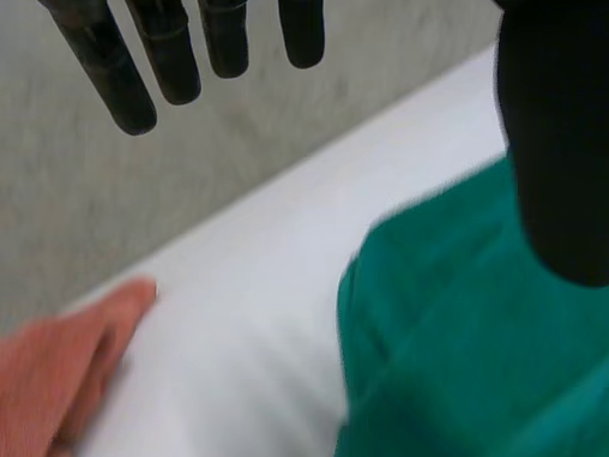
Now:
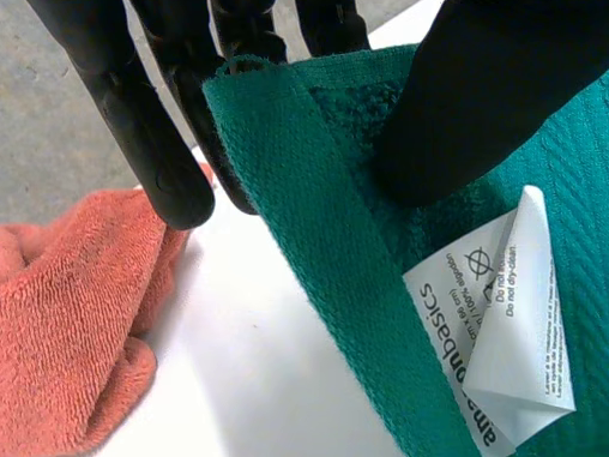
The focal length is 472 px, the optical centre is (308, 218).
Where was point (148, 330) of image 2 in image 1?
[74, 438]
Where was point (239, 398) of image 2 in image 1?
out of view
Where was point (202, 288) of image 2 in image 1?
[126, 399]
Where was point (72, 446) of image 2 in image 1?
out of view
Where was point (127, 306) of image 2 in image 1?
[50, 422]
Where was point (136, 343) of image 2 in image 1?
[58, 452]
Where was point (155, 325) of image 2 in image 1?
[81, 433]
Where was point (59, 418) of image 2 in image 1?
out of view
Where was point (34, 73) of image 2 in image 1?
[11, 193]
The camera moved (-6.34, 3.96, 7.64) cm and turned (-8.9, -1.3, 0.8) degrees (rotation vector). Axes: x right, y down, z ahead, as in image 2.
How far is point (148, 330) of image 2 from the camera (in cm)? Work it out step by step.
Same point in image 1: (74, 438)
Lens distortion: small
With the camera's turn undone = (74, 438) rotated by (8.9, 1.3, -0.8) degrees = (102, 355)
Parallax in x = 102 - 148 = -46 px
Pixels from centre = 102 - 308 = -206 px
Depth = (focal length × move right - pixels from centre × move ahead) / parallax = (472 × (-6.34) - (-206) × 7.64) / (-46) = (-2992.48 - (-1573.84)) / (-46) = -1418.64 / (-46) = 30.8 cm
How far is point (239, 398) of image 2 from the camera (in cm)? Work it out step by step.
Same point in image 1: out of view, so can't triangulate
Estimated depth ≈ 22.8 cm
